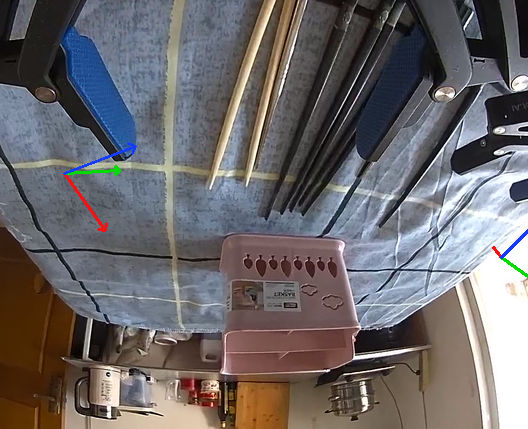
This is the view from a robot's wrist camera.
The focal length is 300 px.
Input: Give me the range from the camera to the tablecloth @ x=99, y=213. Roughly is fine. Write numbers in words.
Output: Twenty-eight centimetres
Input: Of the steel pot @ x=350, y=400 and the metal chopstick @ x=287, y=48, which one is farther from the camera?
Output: The steel pot
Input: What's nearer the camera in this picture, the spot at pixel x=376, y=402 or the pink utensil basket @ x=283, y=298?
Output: The pink utensil basket @ x=283, y=298
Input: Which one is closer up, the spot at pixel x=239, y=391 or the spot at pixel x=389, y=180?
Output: The spot at pixel x=389, y=180
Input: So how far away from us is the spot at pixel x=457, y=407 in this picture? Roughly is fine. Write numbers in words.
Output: One hundred six centimetres
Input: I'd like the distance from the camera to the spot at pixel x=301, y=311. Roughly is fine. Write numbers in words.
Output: Thirty centimetres
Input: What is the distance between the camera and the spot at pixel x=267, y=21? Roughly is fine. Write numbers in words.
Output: Sixteen centimetres
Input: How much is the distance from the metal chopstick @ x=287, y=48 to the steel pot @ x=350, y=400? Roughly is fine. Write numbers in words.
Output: One hundred sixty-one centimetres
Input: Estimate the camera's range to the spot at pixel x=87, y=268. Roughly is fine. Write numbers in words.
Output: Thirty-seven centimetres
